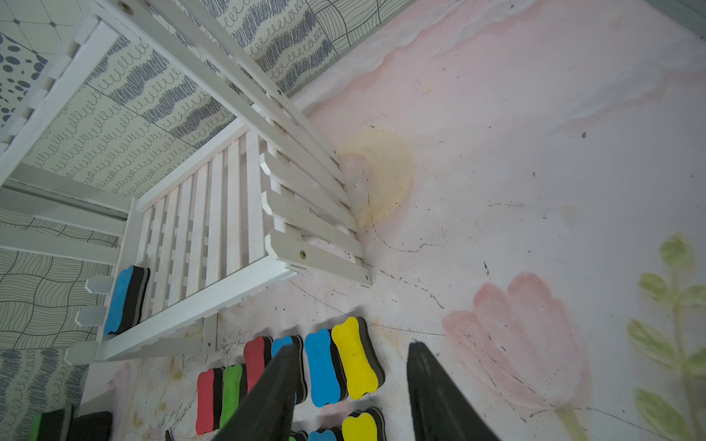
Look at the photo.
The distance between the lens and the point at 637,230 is 0.207 metres.
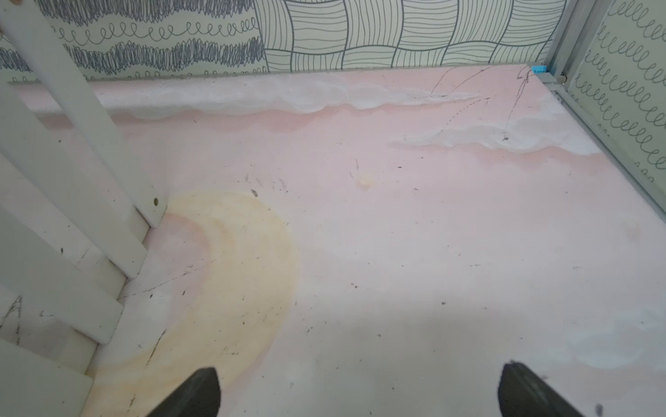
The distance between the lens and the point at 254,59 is 0.406 metres.
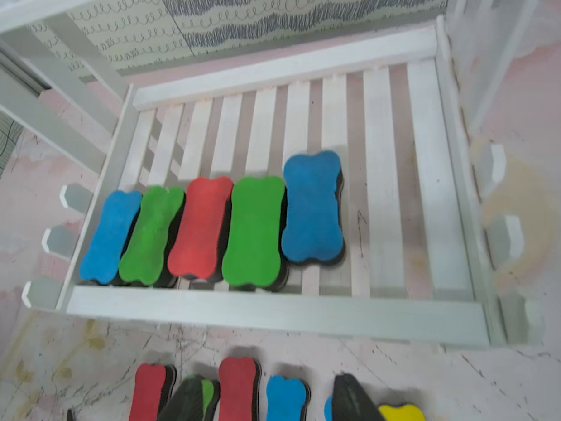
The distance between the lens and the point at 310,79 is 0.261 metres.
